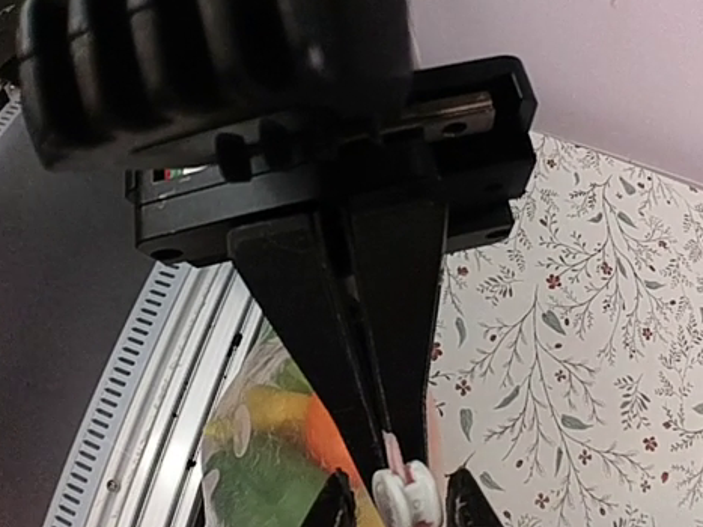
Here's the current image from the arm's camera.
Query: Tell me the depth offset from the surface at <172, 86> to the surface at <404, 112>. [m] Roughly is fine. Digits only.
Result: 0.08
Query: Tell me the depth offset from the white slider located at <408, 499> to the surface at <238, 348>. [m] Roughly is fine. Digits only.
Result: 0.38
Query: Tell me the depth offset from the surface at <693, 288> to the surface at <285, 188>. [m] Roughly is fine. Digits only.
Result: -0.43
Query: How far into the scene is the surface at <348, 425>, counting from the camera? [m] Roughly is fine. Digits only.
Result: 0.11
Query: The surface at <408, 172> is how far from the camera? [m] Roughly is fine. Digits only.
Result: 0.10
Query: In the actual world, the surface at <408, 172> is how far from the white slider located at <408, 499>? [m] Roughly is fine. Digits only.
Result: 0.07
